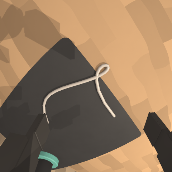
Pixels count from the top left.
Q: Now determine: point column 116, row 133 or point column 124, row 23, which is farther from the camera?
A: Point column 116, row 133.
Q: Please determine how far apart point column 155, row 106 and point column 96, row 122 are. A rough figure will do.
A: 14 centimetres.
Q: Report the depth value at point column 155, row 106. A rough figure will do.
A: 22 centimetres.
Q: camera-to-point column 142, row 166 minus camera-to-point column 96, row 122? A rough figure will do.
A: 9 centimetres.
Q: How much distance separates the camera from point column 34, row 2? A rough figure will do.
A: 15 centimetres.
